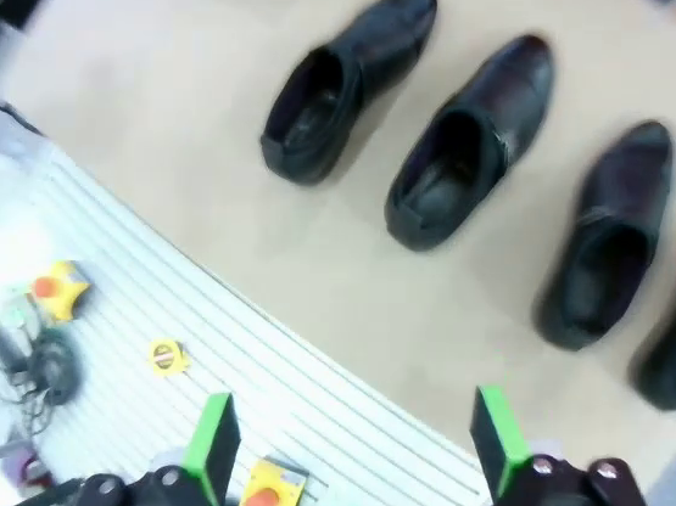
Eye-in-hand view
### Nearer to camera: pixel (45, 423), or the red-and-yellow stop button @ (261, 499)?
Comparing how far pixel (45, 423) and the red-and-yellow stop button @ (261, 499) are from the camera, the nearer is the red-and-yellow stop button @ (261, 499).

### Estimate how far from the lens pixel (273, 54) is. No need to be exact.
From the viewpoint of this photo, pixel (273, 54) is 495 mm away.

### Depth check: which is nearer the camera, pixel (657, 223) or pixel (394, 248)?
Of pixel (657, 223) and pixel (394, 248), the shallower in depth is pixel (657, 223).

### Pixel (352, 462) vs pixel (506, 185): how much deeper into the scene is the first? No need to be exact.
Along the depth axis, pixel (352, 462) lies beyond pixel (506, 185) by 146 mm.

